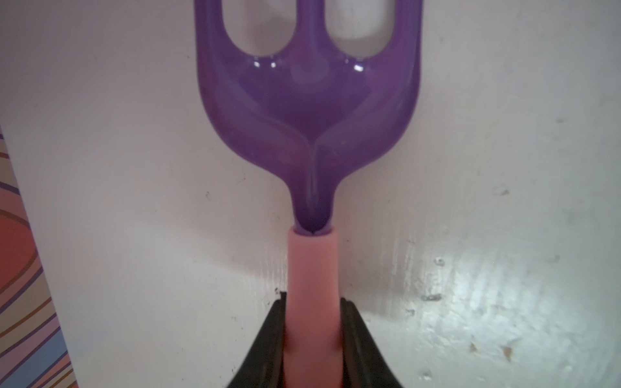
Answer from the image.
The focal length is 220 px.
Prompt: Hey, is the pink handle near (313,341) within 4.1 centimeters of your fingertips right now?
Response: Yes.

